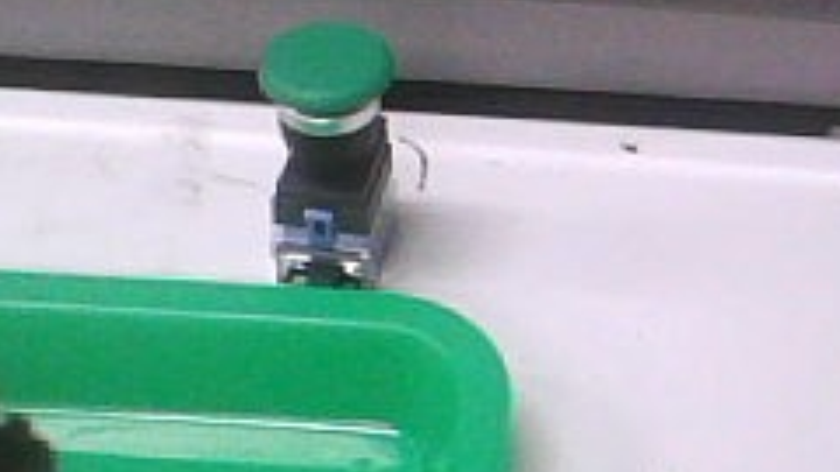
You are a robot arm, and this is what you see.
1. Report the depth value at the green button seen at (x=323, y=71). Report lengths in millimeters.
483 millimeters
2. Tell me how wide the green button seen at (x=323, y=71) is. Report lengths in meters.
0.037 meters
